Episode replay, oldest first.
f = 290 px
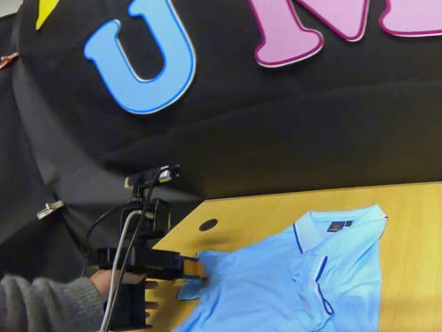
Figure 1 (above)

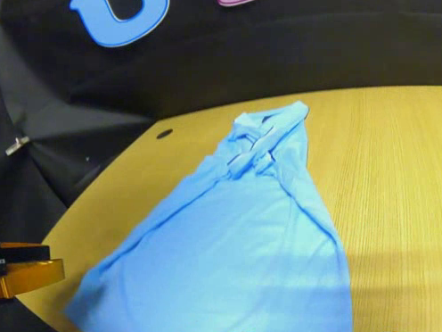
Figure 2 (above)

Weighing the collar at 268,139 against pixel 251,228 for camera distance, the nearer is pixel 251,228.
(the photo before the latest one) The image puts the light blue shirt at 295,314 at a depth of 0.320 m.
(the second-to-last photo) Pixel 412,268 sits 0.276 m from the camera.
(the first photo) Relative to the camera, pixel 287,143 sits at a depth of 0.559 m.
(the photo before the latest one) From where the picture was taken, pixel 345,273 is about 0.343 m away.
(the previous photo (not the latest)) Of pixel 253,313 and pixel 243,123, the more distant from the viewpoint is pixel 243,123.
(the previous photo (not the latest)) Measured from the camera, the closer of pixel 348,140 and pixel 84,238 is pixel 348,140.
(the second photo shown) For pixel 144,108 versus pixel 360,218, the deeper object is pixel 144,108.
